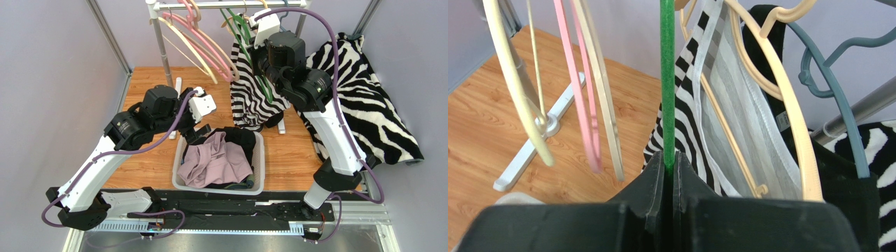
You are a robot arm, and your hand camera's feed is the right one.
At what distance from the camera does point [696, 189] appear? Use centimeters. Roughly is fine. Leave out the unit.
9
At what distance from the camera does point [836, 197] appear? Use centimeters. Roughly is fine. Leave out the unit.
21
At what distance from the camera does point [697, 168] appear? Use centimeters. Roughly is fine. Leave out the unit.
38
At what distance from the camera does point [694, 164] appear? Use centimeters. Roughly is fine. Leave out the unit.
39
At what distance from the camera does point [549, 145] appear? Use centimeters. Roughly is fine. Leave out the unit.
63
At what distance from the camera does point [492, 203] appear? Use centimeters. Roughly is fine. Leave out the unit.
55
